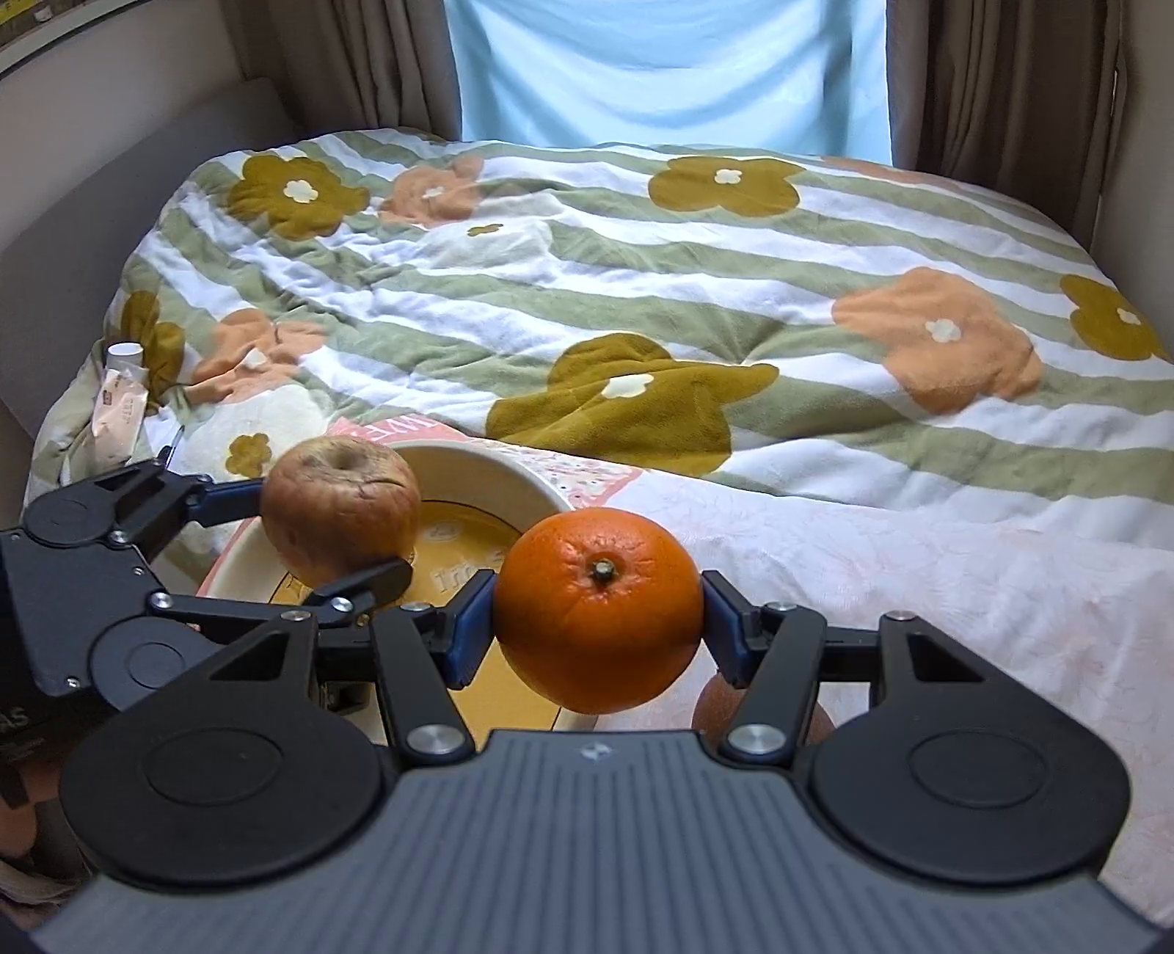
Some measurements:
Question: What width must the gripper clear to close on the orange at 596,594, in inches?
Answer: 1.9

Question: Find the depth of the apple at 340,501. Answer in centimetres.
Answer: 19.3

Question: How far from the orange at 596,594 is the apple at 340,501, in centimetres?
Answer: 12.7

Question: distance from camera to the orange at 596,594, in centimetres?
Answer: 11.3

